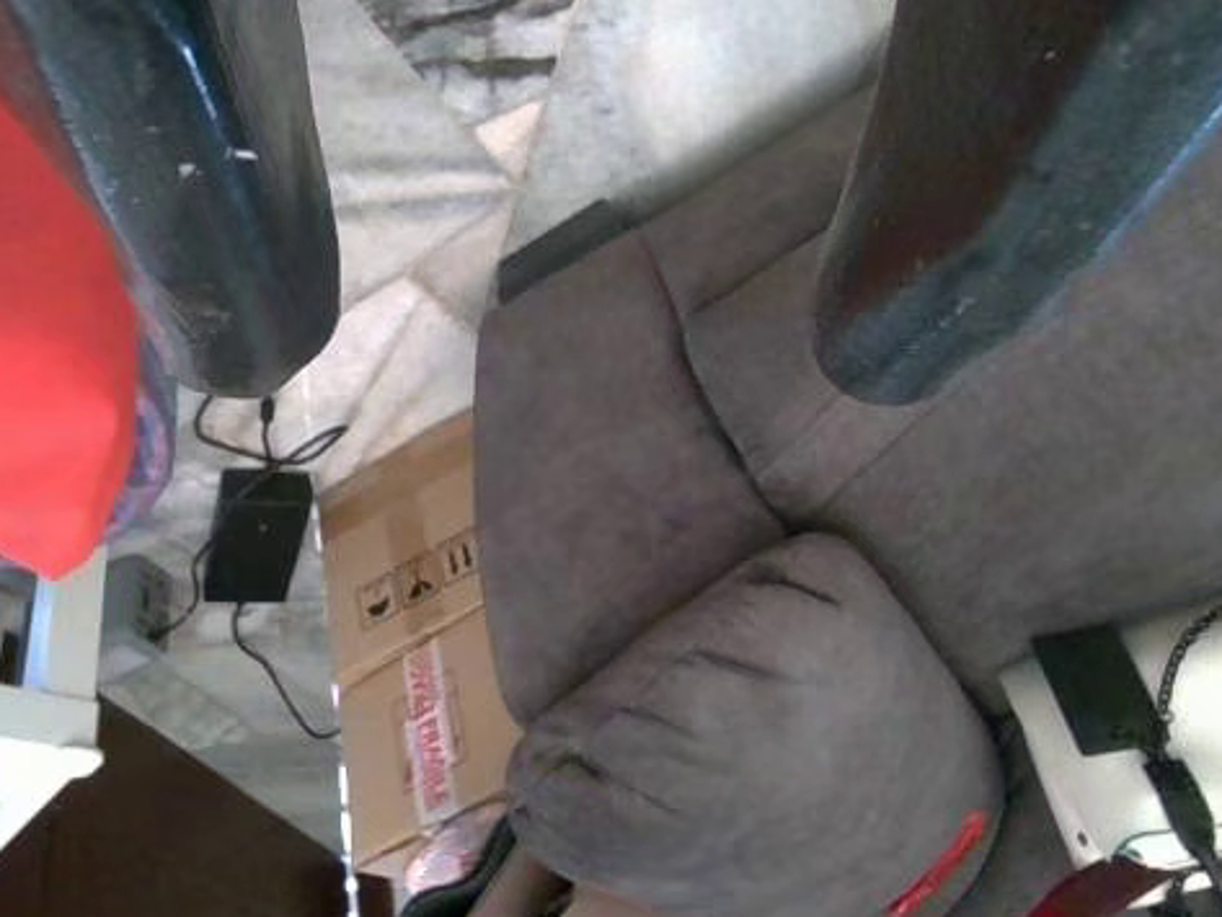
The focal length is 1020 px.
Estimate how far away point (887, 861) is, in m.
0.76
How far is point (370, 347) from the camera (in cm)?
105.8
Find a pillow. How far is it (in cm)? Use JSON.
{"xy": [776, 773], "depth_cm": 61.1}
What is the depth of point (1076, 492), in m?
0.66
